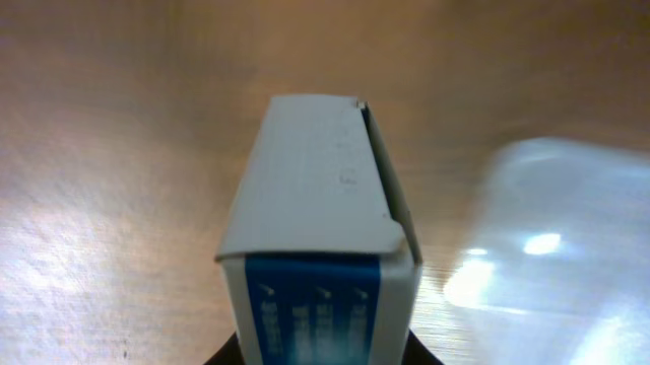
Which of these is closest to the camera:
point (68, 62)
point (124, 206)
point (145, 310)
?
point (68, 62)

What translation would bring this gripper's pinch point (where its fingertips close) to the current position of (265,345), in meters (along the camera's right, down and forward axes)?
(-0.010, -0.005, -0.037)

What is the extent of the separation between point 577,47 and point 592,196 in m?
0.086

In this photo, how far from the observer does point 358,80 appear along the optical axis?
0.157m

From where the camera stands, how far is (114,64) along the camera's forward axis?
0.147 metres

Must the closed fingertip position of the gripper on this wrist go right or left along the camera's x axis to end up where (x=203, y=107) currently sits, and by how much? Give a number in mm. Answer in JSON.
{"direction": "left", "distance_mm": 57}

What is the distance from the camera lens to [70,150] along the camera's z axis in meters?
0.159

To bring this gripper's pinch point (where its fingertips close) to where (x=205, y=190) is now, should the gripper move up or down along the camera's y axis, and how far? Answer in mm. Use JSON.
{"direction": "up", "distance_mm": 30}

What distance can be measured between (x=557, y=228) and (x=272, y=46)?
0.191 meters

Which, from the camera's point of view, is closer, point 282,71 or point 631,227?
point 282,71

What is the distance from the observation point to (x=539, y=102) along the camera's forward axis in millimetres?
167

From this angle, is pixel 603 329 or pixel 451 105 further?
pixel 603 329

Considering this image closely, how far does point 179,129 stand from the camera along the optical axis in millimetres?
159

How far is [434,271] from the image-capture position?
0.200m

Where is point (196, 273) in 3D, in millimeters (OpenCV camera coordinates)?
(-74, 51, 188)

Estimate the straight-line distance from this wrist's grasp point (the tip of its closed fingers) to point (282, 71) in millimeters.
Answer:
106

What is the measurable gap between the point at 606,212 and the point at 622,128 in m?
0.050

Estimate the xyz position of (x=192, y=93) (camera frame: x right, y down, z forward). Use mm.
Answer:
(-62, -42, 154)

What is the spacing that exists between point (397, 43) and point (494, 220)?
0.374 ft

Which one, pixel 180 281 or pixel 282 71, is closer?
pixel 282 71

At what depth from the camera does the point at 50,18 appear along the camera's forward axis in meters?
0.139

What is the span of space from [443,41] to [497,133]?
5.6 centimetres

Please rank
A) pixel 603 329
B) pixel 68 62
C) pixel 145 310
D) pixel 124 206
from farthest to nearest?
pixel 603 329
pixel 145 310
pixel 124 206
pixel 68 62

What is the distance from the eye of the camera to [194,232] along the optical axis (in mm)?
179

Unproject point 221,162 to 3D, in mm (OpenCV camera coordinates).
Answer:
(-52, -11, 166)

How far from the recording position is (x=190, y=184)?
0.169 m

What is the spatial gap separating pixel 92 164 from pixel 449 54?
0.597 ft
